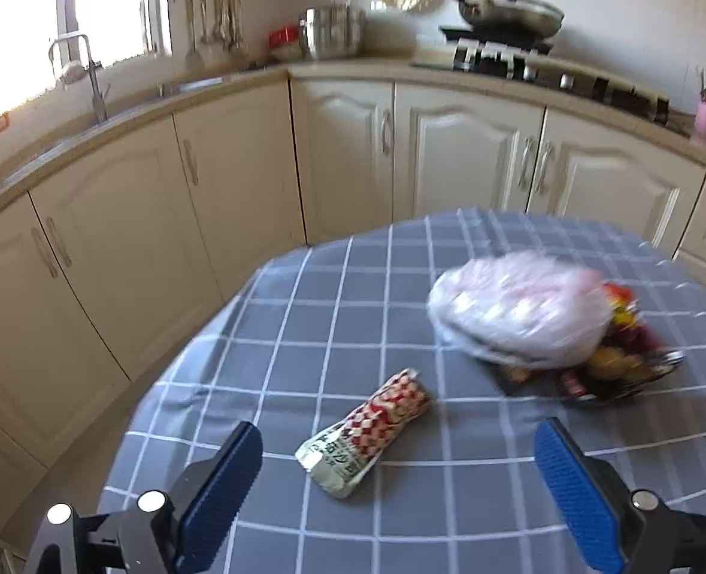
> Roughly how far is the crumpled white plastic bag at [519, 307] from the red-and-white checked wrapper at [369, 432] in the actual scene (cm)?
10.0 cm
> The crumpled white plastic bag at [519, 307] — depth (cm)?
17.7 cm
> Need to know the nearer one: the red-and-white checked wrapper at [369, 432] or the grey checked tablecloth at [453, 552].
the grey checked tablecloth
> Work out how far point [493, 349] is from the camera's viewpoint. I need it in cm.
18.8 cm
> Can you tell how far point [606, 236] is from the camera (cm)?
31.5 cm
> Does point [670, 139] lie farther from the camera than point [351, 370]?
yes
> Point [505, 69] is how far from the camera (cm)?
86.2 cm
